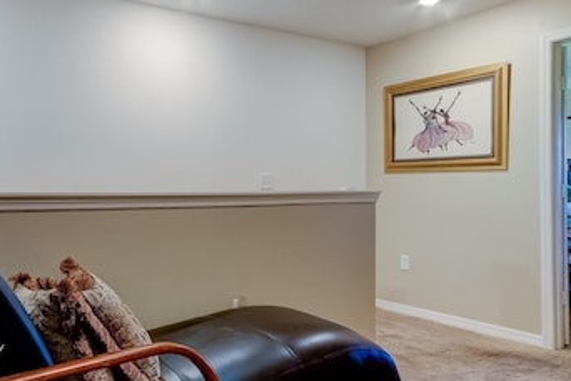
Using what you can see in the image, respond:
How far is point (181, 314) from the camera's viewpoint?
7.93ft

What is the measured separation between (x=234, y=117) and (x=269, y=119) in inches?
13.9

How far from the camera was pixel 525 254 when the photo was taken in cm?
379

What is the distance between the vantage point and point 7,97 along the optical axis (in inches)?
114

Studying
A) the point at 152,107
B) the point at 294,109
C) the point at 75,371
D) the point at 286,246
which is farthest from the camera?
the point at 294,109

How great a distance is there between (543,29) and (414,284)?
212cm

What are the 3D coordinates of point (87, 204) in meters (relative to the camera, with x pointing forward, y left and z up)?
(2.10, 0.85, -0.06)

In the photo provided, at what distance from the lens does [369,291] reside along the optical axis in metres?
3.21

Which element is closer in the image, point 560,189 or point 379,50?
point 560,189

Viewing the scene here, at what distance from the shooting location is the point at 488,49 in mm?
3959

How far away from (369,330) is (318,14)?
2.30 metres

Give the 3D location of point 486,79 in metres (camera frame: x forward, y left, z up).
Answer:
(3.97, -1.43, 0.81)

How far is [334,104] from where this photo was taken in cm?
468

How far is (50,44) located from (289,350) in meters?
2.44

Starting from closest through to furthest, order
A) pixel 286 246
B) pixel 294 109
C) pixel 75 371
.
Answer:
pixel 75 371 → pixel 286 246 → pixel 294 109

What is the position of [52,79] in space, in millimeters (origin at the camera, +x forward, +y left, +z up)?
(3076, 1488, 709)

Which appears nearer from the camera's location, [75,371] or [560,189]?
[75,371]

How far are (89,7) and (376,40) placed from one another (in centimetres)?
254

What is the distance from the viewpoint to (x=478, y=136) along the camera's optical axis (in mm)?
4040

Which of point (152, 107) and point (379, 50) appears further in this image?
point (379, 50)

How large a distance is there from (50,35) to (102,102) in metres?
0.53

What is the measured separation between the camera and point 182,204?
94.7 inches

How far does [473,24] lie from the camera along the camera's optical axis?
405 cm
